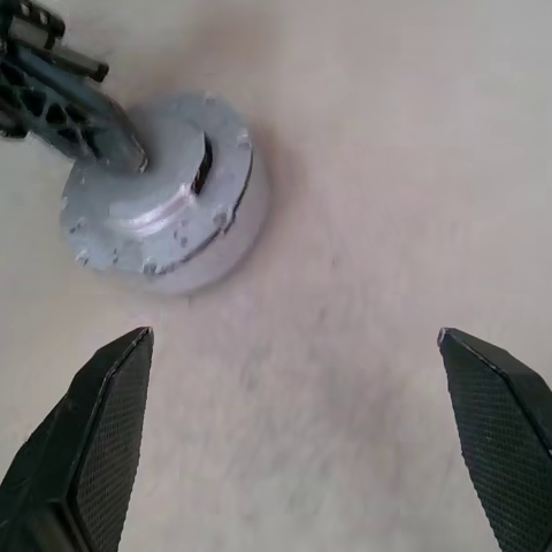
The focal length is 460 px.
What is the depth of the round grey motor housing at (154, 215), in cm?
18.8
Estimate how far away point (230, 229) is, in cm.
17.7
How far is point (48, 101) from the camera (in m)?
0.171
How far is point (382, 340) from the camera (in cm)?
16.4
